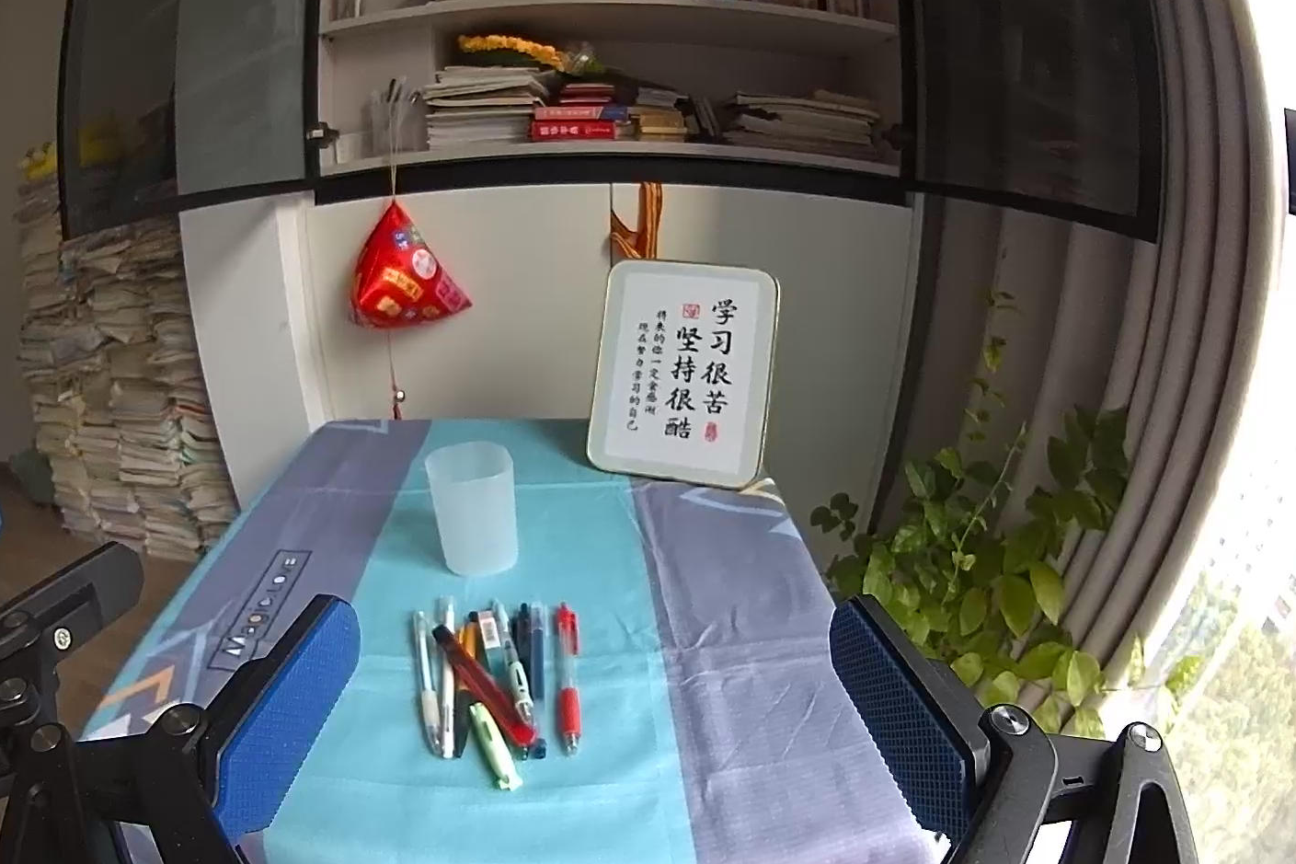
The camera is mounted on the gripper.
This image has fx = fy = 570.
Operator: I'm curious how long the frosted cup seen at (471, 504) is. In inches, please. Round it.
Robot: 5 in
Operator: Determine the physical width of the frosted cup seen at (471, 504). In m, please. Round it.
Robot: 0.07 m
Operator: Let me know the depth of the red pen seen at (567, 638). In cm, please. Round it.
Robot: 40 cm
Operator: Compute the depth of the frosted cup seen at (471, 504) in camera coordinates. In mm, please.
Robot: 439 mm
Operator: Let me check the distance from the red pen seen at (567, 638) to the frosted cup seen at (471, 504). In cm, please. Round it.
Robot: 13 cm
